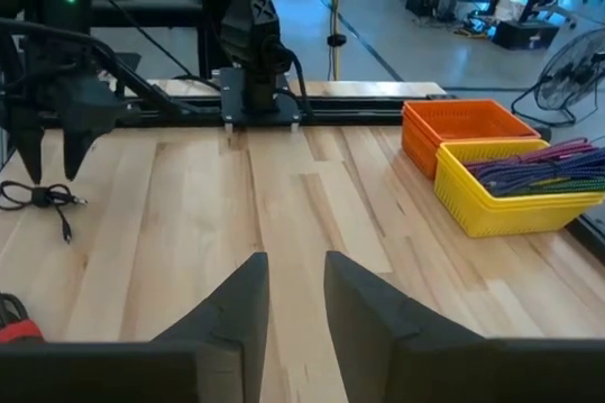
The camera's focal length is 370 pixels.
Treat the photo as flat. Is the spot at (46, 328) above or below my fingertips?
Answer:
Below
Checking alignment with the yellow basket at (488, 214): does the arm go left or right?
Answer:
Right
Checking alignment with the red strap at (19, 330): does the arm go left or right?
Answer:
Left
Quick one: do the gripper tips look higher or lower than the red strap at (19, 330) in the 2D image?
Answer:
Higher
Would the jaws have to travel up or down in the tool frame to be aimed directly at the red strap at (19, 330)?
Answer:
Down
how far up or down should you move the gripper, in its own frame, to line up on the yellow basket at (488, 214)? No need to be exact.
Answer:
9 cm down
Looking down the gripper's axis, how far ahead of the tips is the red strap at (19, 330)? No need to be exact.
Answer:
14 cm
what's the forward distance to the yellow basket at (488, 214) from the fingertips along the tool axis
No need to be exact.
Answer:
27 cm
